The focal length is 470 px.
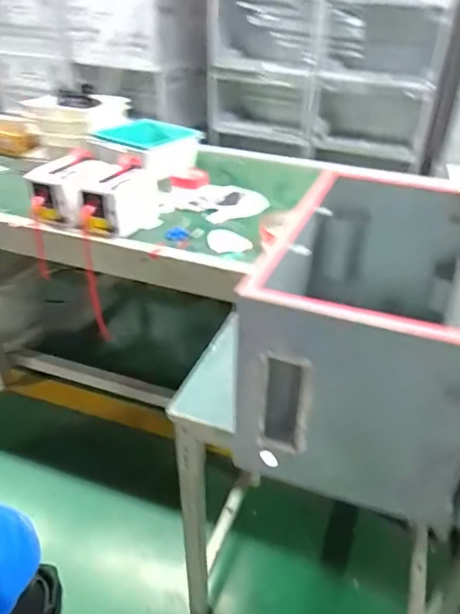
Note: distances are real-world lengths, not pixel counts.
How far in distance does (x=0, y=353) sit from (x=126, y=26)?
1.54 meters

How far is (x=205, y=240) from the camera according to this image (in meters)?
1.38

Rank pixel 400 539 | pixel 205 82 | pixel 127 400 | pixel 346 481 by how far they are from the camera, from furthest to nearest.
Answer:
pixel 205 82 → pixel 127 400 → pixel 400 539 → pixel 346 481

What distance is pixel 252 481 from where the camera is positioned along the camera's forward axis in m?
1.39

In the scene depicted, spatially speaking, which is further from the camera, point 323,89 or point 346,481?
point 323,89

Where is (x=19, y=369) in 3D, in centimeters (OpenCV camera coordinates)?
(-80.1, 23.8, 183.9)

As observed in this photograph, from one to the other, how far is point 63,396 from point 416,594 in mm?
1383

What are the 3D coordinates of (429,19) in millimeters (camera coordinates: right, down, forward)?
(771, -1105, 1790)

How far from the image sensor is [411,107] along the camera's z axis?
195.2 cm

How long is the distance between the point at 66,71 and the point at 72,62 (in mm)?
95

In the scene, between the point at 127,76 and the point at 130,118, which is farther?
the point at 127,76

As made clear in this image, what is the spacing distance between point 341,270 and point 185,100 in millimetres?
1806

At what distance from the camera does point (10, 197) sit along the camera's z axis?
1.54 metres

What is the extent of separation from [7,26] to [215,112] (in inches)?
42.18

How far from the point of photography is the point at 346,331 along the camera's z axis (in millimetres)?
538

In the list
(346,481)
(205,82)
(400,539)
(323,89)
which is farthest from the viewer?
(205,82)

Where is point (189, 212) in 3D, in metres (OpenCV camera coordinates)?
(-0.130, -0.308, 1.551)

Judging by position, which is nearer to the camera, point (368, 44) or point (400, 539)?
point (400, 539)

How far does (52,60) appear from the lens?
2.44m

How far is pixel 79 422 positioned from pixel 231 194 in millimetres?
1053

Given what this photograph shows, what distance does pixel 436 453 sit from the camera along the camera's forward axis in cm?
56.2

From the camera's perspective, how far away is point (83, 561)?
137.1cm

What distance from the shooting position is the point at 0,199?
155.6 cm
